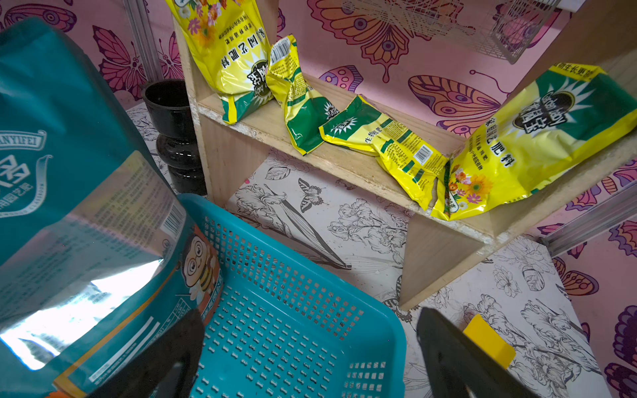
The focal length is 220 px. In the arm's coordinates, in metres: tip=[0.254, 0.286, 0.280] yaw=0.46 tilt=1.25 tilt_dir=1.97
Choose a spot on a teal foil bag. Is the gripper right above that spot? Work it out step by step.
Teal foil bag: at (109, 264)
Where the gripper would land: (274, 394)
Gap right in the image ~ -0.150 m
Gap up in the image ~ 0.057 m
Image right, in the arm's axes = (cos(yaw), sin(yaw)) = (cos(0.46), sin(0.46)) = (0.896, 0.444)
Image up, in the arm's axes = (-sin(yaw), cos(yaw)) = (-0.444, 0.896)
Move = gap right * image right + gap up * image up = -0.150 * (0.896, 0.444) + 0.057 * (-0.444, 0.896) = (-0.160, -0.016) m
Target = tip + move = (0.254, 0.286) + (-0.160, -0.016) = (0.094, 0.270) m
Distance to move = sqrt((-0.160)**2 + (-0.016)**2) = 0.161 m
Lined up (within 0.02 m)? 0.161 >= 0.02, so no
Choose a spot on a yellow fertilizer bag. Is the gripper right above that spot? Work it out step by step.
Yellow fertilizer bag: at (574, 112)
Where the gripper would land: (274, 394)
Gap right in the image ~ 0.196 m
Gap up in the image ~ 0.136 m
Image right, in the arm's axes = (cos(yaw), sin(yaw)) = (cos(0.46), sin(0.46)) = (0.896, 0.444)
Image up, in the arm's axes = (-sin(yaw), cos(yaw)) = (-0.444, 0.896)
Move = gap right * image right + gap up * image up = 0.196 * (0.896, 0.444) + 0.136 * (-0.444, 0.896) = (0.115, 0.209) m
Target = tip + move = (0.254, 0.286) + (0.115, 0.209) = (0.369, 0.495) m
Distance to move = sqrt(0.115**2 + 0.209**2) = 0.239 m
Lined up (within 0.02 m)? 0.239 >= 0.02, so no
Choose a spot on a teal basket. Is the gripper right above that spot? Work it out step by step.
Teal basket: at (304, 337)
Where the gripper would land: (274, 394)
Gap right in the image ~ 0.035 m
Gap up in the image ~ 0.062 m
Image right, in the arm's axes = (cos(yaw), sin(yaw)) = (cos(0.46), sin(0.46)) = (0.896, 0.444)
Image up, in the arm's axes = (-sin(yaw), cos(yaw)) = (-0.444, 0.896)
Move = gap right * image right + gap up * image up = 0.035 * (0.896, 0.444) + 0.062 * (-0.444, 0.896) = (0.004, 0.071) m
Target = tip + move = (0.254, 0.286) + (0.004, 0.071) = (0.258, 0.357) m
Distance to move = sqrt(0.004**2 + 0.071**2) = 0.071 m
Lined up (within 0.02 m)? 0.071 >= 0.02, so no
